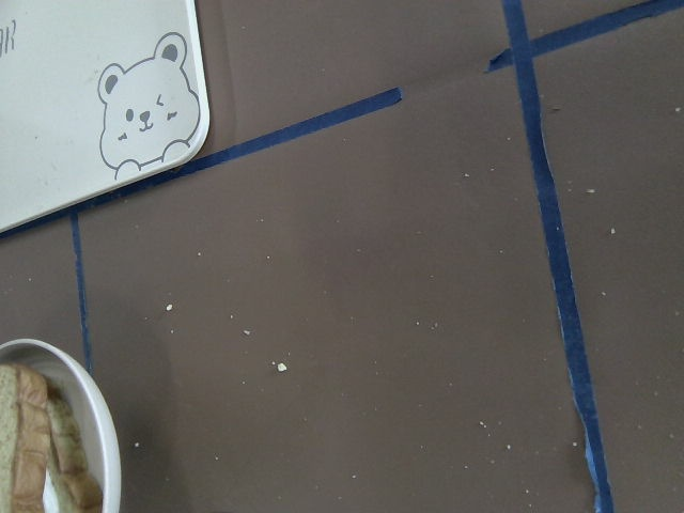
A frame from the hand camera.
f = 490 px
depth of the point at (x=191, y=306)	15.2 in
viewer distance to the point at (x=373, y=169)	12.5 in
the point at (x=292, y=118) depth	13.6 in
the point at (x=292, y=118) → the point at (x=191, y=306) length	6.5 in
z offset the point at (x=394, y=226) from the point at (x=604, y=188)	2.1 in
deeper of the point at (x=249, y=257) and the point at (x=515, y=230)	The point at (x=249, y=257)
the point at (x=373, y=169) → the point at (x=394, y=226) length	1.6 in
